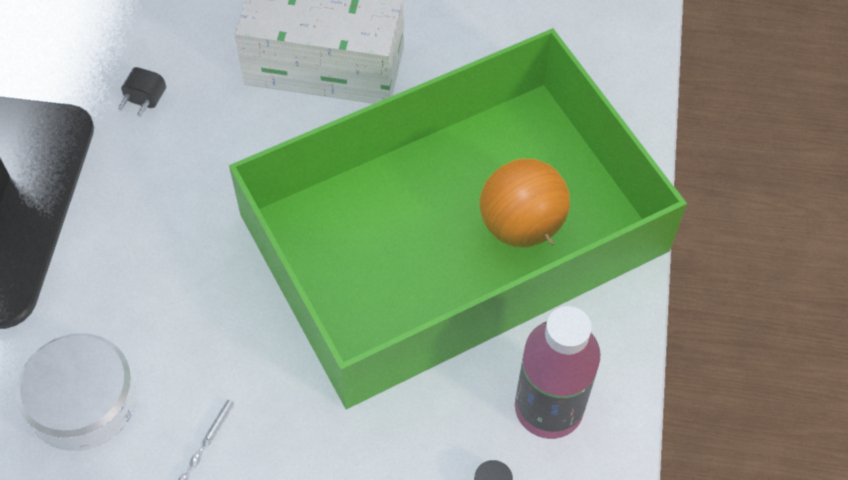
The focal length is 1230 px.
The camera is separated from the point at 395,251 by 101 cm.
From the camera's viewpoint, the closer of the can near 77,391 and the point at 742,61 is the can near 77,391.
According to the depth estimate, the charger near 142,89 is 107 cm from the camera.
